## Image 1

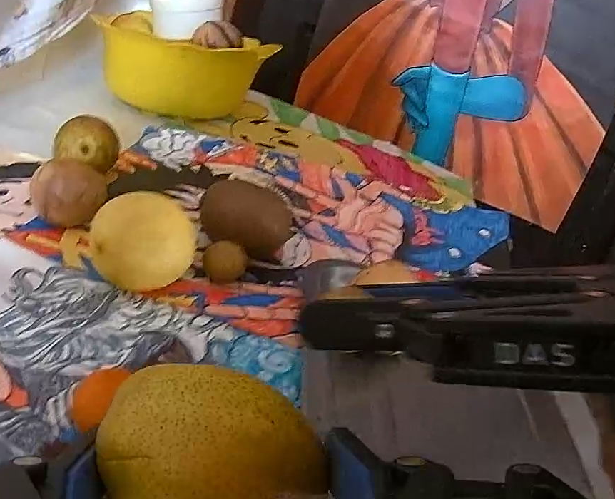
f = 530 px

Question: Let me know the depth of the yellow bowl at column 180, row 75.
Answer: 0.518 m

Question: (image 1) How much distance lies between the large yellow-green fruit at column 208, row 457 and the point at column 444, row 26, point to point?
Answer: 0.911 m

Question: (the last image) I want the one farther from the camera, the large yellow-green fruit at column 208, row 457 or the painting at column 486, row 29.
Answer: the painting

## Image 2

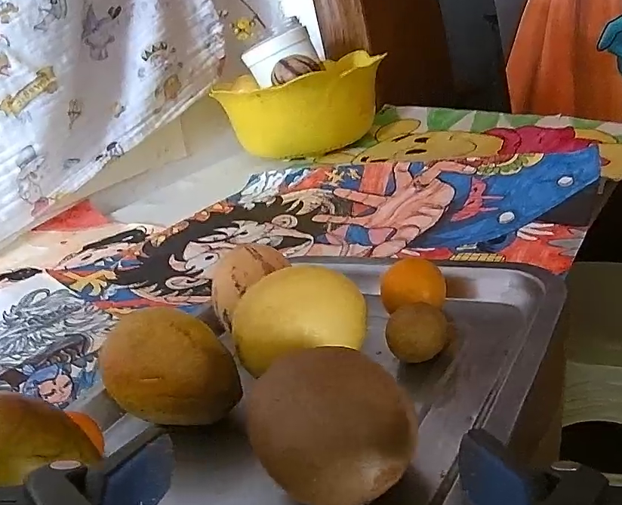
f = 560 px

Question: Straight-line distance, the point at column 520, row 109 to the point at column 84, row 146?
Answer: 0.654 m

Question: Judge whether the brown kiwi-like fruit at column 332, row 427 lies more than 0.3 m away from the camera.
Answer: nope

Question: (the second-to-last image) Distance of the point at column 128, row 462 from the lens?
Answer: 0.111 m

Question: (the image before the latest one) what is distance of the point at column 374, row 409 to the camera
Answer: 0.264 m

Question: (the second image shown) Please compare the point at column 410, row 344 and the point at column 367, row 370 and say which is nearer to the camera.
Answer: the point at column 367, row 370

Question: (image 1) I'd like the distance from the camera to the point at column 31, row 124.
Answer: 0.454 m

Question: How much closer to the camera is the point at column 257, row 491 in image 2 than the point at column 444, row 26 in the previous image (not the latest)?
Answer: 0.662 m

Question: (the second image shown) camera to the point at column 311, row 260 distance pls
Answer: 0.353 m

